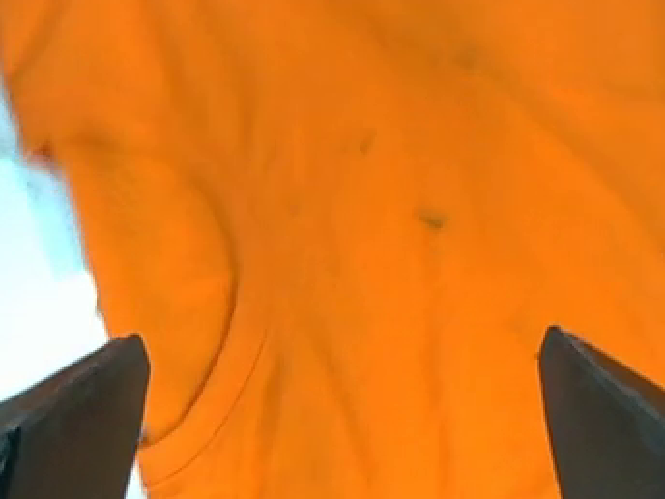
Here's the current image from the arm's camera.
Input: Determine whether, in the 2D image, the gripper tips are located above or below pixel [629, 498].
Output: above
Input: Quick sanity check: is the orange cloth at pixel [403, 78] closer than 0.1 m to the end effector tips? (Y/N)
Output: N
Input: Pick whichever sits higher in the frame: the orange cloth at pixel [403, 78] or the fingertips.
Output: the orange cloth at pixel [403, 78]
